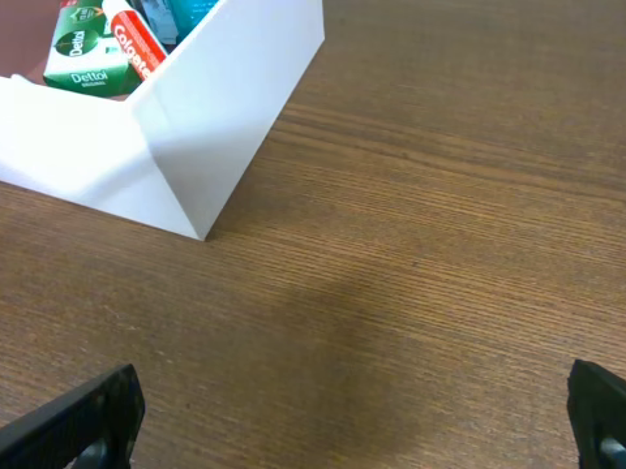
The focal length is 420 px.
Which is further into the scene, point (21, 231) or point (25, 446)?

point (21, 231)

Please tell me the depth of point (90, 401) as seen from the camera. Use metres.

approx. 0.081 meters

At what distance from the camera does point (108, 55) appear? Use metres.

approx. 0.282 meters

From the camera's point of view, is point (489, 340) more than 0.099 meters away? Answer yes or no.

yes

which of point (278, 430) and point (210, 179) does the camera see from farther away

point (210, 179)

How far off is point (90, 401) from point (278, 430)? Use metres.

approx. 0.113 meters

